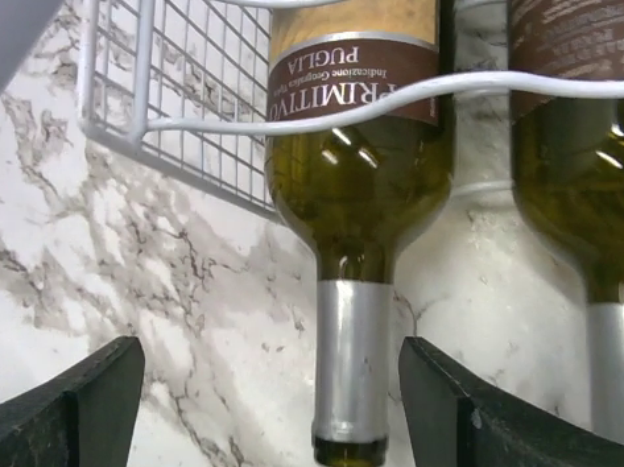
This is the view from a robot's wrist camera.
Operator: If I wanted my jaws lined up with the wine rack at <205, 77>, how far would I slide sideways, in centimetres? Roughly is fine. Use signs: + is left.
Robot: +4
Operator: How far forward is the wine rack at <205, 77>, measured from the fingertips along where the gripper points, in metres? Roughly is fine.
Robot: 0.18
